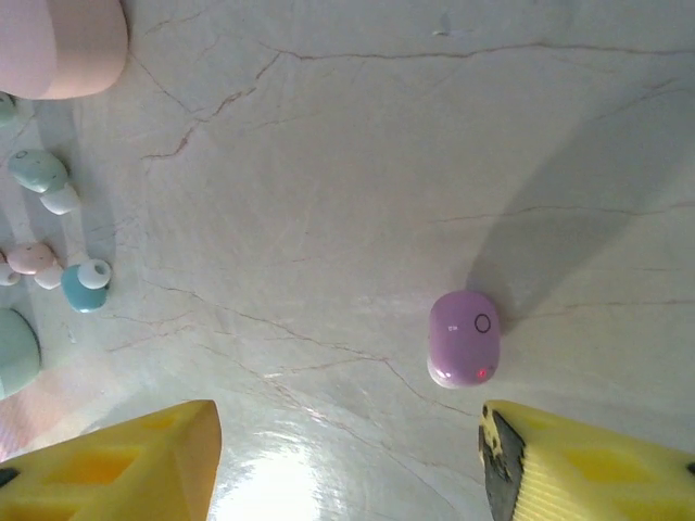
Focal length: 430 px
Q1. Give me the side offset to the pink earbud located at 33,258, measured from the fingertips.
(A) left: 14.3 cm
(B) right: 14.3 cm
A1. A

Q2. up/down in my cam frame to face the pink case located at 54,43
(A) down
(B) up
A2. B

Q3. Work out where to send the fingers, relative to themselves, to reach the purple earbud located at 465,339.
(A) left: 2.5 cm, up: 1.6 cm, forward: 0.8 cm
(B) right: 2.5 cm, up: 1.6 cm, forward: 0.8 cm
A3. B

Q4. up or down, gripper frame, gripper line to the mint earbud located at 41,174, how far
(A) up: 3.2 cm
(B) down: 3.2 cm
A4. A

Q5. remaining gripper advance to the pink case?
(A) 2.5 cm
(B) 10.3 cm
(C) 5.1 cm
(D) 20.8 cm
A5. C

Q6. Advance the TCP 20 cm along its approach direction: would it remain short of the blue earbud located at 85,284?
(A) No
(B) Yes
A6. A

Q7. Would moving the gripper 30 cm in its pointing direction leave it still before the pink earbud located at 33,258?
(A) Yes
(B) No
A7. B

